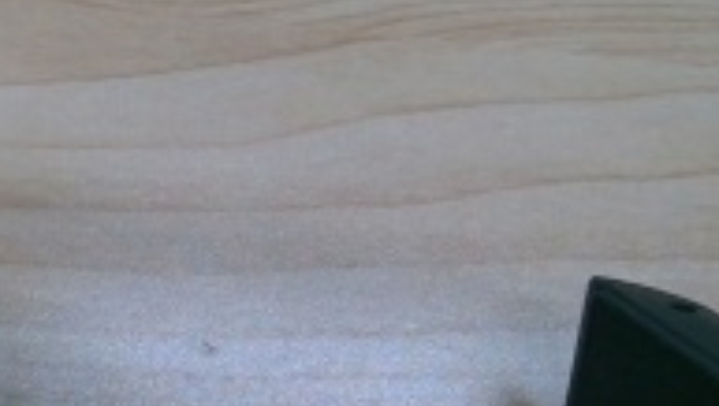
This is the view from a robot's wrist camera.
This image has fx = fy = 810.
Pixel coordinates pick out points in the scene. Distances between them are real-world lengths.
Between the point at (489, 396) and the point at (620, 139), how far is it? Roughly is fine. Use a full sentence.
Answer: The distance of the point at (620, 139) from the point at (489, 396) is about 2 inches.
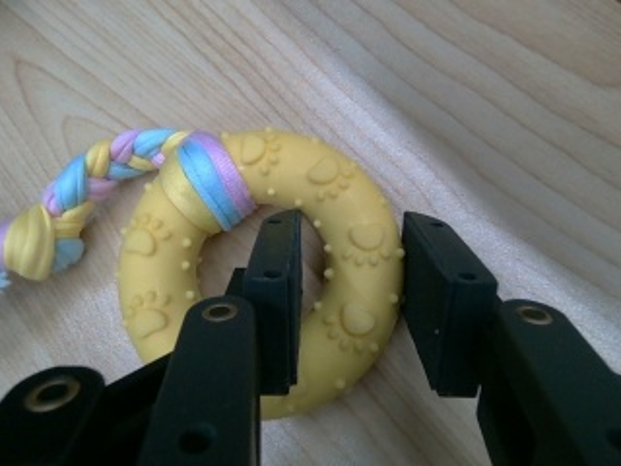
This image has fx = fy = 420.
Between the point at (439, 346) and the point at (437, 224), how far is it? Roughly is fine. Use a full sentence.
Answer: The distance of the point at (437, 224) from the point at (439, 346) is about 1 inch.
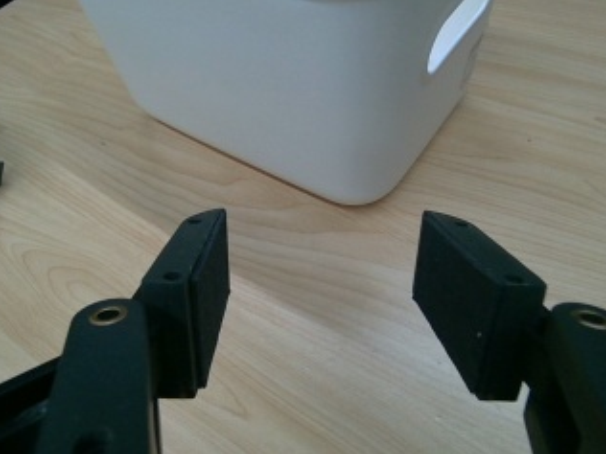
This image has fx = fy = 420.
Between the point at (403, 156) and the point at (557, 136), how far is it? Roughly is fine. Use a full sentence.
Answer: The distance of the point at (557, 136) from the point at (403, 156) is about 5 inches.
